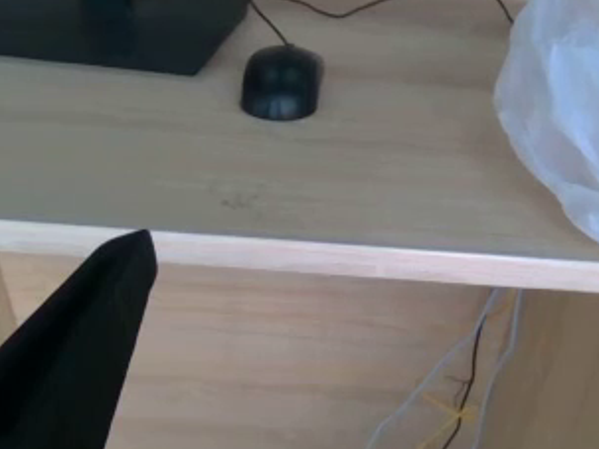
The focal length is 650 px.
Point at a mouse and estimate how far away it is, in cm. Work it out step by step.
Position in the image: (283, 78)
Edges: (244, 83), (321, 83)
Apparent size = 321 − 244 = 77 px
Actual size ≈ 5.0 cm
Distance from the camera = focal length × actual size ÷ apparent size = 650 × 5.0 ÷ 77 = 42.2 cm
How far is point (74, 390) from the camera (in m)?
0.091
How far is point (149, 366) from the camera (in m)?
1.029
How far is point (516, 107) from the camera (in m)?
0.362
